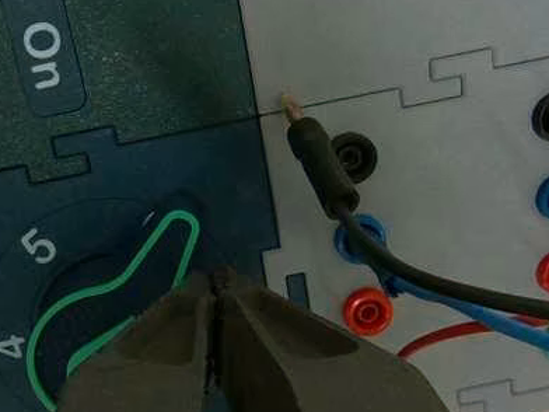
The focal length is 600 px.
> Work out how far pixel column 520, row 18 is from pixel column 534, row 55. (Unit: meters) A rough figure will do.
0.01 meters
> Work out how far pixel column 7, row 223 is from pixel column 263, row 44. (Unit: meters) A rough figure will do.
0.08 meters
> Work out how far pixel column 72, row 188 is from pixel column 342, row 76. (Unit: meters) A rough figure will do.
0.08 meters
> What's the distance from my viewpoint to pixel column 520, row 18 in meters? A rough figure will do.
0.16 meters
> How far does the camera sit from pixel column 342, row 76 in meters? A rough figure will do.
0.16 meters
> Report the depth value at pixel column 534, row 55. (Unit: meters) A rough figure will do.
0.17 meters
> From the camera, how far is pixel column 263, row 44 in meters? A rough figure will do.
0.15 meters
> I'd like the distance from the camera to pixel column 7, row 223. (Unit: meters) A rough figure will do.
0.15 meters
